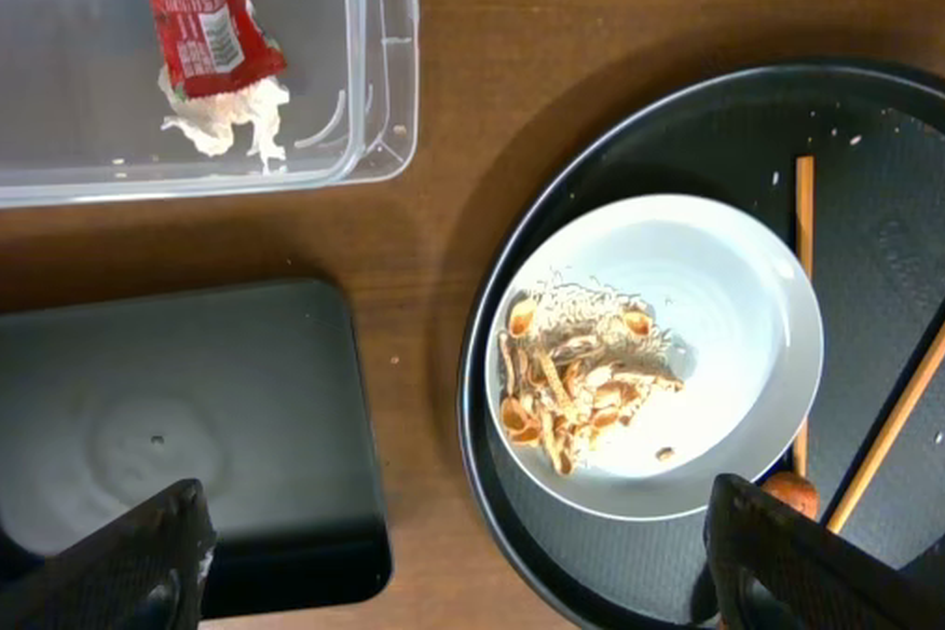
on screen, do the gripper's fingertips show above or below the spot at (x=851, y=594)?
above
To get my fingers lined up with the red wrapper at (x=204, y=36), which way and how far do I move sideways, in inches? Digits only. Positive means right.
-4.7
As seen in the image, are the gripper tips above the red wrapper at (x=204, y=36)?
no
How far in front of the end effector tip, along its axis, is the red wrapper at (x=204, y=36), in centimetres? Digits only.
23.2
